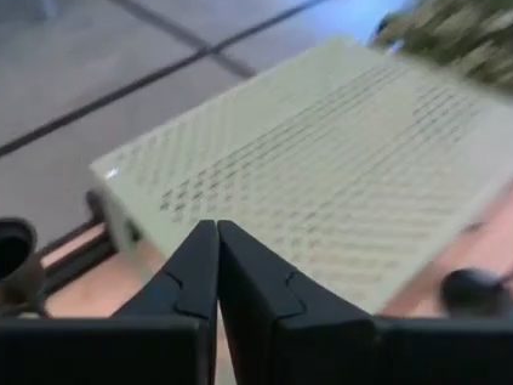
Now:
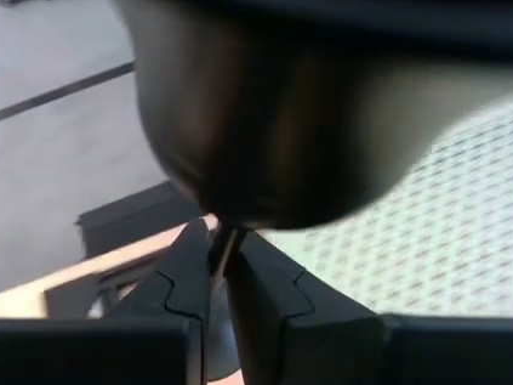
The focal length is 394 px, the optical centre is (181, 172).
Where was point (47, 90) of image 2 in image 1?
out of view
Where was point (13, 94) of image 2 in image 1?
out of view
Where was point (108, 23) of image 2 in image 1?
out of view
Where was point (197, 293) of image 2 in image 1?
on the gripper
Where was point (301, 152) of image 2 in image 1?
moved
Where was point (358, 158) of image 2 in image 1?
moved
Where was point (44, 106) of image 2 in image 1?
out of view
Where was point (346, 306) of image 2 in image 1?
on the gripper
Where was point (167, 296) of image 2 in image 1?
on the gripper
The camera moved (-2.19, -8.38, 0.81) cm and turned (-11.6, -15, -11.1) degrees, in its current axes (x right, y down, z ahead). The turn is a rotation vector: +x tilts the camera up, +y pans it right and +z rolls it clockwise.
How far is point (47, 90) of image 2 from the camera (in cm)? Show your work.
Same point in image 1: out of view, so can't triangulate
Depth ~ 184.7 cm
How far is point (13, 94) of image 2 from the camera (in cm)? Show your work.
Same point in image 1: out of view, so can't triangulate
Depth ~ 186.8 cm
